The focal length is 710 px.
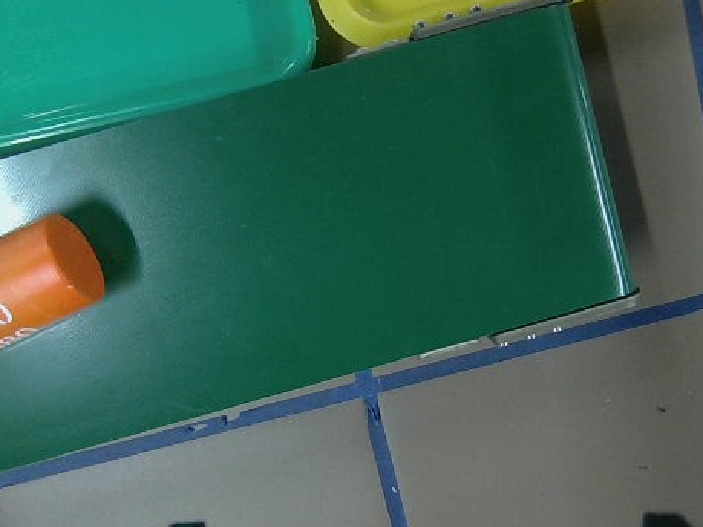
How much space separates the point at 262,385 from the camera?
0.358 m

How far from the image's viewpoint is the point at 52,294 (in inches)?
12.78

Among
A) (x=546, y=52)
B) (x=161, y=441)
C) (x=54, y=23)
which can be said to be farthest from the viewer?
(x=161, y=441)

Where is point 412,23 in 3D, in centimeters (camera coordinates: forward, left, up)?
(38.3, -3.3, 12.8)

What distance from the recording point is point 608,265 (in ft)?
1.165

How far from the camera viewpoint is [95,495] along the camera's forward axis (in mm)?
440

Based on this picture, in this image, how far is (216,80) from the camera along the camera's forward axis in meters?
0.402

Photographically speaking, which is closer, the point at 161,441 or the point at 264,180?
the point at 264,180

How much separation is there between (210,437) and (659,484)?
285mm

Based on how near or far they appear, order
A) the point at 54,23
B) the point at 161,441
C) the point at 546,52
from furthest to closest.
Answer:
the point at 161,441, the point at 54,23, the point at 546,52

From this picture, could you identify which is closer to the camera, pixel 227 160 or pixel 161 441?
pixel 227 160

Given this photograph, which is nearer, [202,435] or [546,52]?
[546,52]

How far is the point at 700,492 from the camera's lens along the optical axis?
1.472 ft

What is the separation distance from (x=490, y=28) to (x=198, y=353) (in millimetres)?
214

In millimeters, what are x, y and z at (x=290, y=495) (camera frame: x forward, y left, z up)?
(443, 38, -145)

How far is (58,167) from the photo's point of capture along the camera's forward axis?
35.0 cm

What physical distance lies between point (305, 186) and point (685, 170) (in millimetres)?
235

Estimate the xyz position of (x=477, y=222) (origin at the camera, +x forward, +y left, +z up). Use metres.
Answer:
(0.352, -0.062, 0.020)

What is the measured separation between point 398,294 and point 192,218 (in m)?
0.108

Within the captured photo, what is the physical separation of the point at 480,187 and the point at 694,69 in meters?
0.172

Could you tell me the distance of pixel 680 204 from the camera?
42.6 cm

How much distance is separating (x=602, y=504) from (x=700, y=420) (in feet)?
0.268

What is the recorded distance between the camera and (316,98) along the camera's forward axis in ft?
1.134
